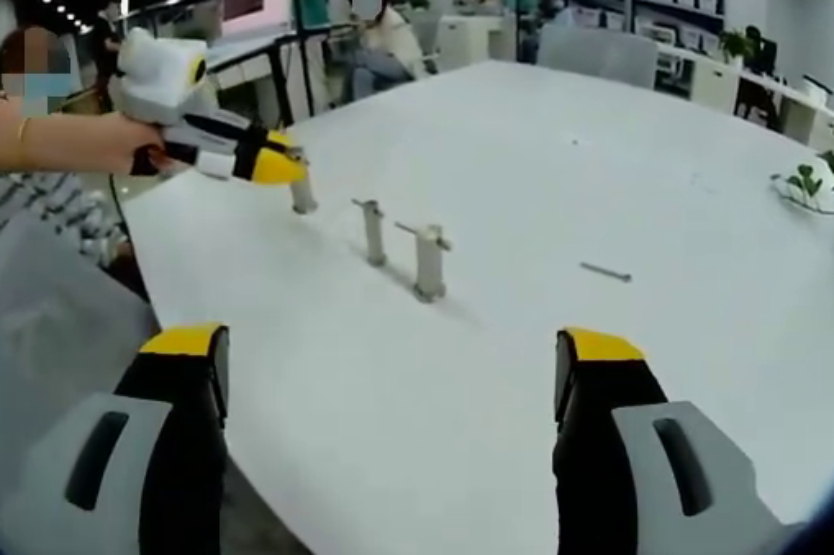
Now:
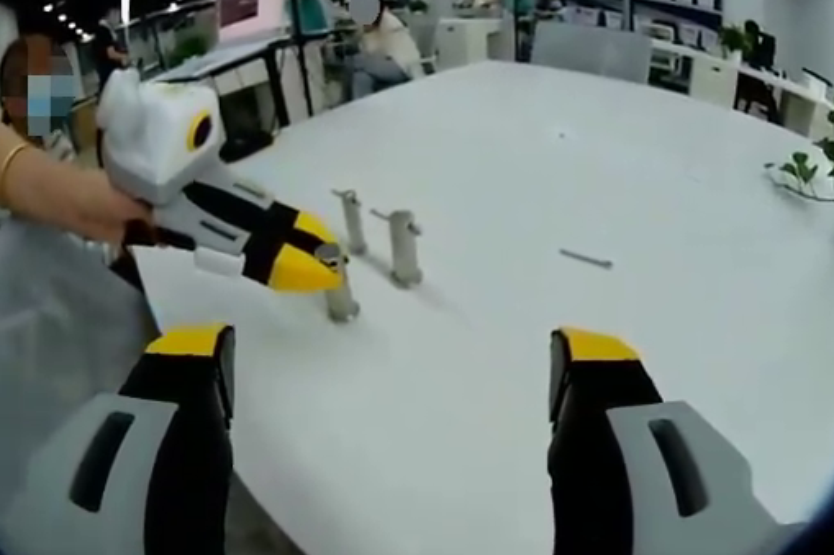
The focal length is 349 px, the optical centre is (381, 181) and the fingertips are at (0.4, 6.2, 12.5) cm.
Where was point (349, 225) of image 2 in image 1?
[370, 235]
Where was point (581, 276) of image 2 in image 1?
[599, 288]
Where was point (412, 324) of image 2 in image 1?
[429, 334]
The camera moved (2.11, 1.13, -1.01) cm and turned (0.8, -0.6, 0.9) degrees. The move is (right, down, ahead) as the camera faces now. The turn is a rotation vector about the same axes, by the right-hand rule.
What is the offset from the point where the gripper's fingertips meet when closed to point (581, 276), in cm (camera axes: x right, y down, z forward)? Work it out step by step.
Same point in image 1: (599, 288)
Lens distortion: too large to triangulate
Depth: about 25.4 cm
Right of the camera: about 17.1 cm
Down from the camera: about 8.2 cm
Offset = (right, down, depth) - fingertips = (17.1, 8.2, 25.4) - (0.4, 6.2, 12.5) = (16.7, 2.0, 12.9) cm
Is that point where the fingertips would close? no
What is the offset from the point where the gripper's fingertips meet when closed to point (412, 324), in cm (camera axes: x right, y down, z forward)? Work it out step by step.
Same point in image 1: (429, 334)
Lens distortion: too large to triangulate
Depth: about 24.2 cm
Right of the camera: about 2.3 cm
Down from the camera: about 10.6 cm
Offset = (right, down, depth) - fingertips = (2.3, 10.6, 24.2) - (0.4, 6.2, 12.5) = (1.9, 4.4, 11.7) cm
Is that point where the fingertips would close? no
